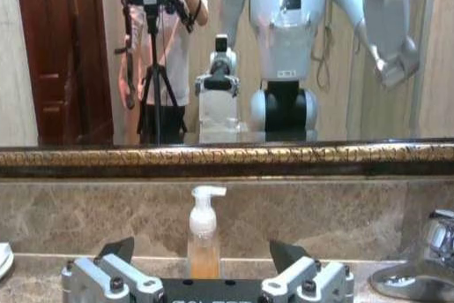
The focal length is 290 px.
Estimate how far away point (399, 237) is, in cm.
52.3
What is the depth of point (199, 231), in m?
0.436
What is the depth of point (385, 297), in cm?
46.4
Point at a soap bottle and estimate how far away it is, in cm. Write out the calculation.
Location: (203, 240)
Endpoints: (189, 231), (216, 233)
Size in the image = √((216 - 189)² + (233 - 231)²) = 27 px
True size ≈ 4.3 cm
Depth = focal length · true size / size in the image = 290 · 4.3 / 27 = 46.2 cm
